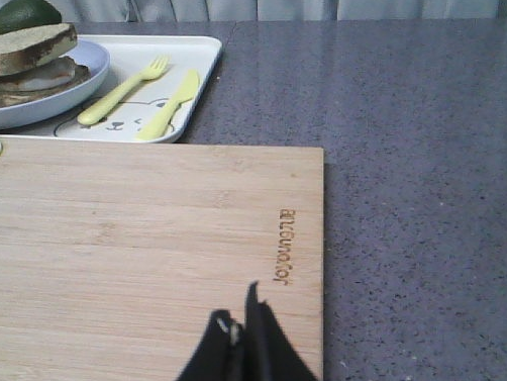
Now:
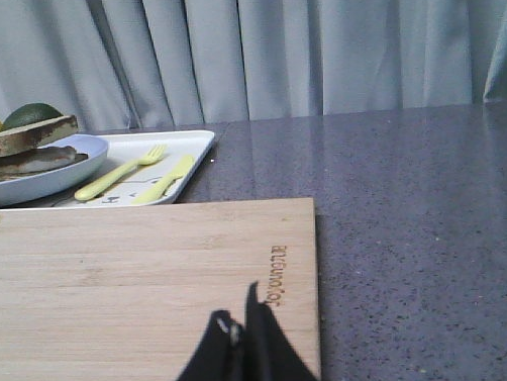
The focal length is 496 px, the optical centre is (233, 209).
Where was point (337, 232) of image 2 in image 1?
[344, 188]
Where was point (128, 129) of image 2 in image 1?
[127, 24]
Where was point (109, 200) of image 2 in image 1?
[113, 126]
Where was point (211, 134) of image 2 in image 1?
[217, 43]
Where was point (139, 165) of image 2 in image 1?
[143, 80]
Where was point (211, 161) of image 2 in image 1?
[217, 79]
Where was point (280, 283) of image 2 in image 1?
[288, 257]
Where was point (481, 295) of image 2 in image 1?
[475, 276]
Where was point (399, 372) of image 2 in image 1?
[392, 357]
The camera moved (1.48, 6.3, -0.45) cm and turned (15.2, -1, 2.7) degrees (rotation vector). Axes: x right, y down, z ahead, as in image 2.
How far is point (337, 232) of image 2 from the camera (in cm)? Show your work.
Same point in image 1: (344, 188)
Lens distortion: small
Corrected for the turn = (344, 188) rotated by (-15.2, 1, -2.7) degrees = (358, 316)
Shift in y = 316 - 232 = 84 px
Pixels from centre = 316 - 209 = 107 px
Depth = (focal length · move down - pixels from centre · move ahead) / shift = (496 · 6.3 - 107 · (-0.45)) / 84 = (3124.8 - (-48.15)) / 84 = 3172.95 / 84 = 37.8 cm
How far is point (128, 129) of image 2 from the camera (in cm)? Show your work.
Same point in image 1: (127, 24)
Lens distortion: small
Corrected for the turn = (127, 24) rotated by (-15.2, 1, -2.7) degrees = (137, 168)
Shift in y = 168 - 129 = 39 px
Pixels from centre = 168 - 209 = -41 px
Depth = (focal length · move down - pixels from centre · move ahead) / shift = (496 · 6.3 - (-41) · (-0.45)) / 39 = (3124.8 - 18.45) / 39 = 3106.35 / 39 = 79.6 cm
